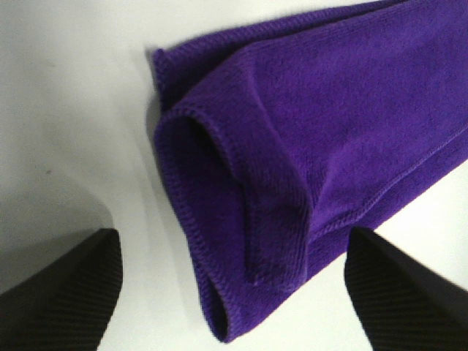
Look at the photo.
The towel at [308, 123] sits 7 cm from the gripper's fingertips.
